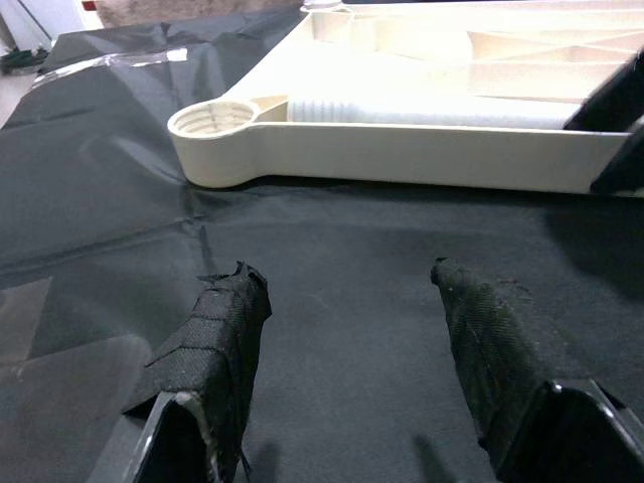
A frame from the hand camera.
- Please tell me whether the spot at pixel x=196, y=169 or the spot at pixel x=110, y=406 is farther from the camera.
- The spot at pixel x=196, y=169 is further away.
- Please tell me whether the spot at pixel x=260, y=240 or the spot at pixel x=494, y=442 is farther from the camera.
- The spot at pixel x=260, y=240 is further away.
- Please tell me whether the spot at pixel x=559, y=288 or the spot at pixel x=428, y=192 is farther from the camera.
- The spot at pixel x=428, y=192 is further away.
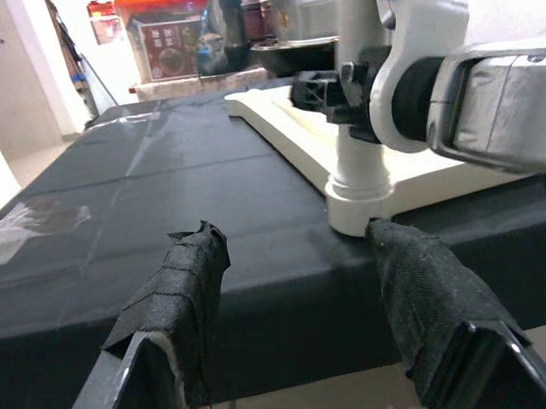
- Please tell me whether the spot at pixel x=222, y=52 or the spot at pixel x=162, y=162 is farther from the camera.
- The spot at pixel x=222, y=52 is further away.
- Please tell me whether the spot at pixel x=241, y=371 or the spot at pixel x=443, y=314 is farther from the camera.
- The spot at pixel x=241, y=371 is further away.
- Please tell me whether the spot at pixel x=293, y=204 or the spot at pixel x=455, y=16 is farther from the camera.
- The spot at pixel x=293, y=204 is further away.
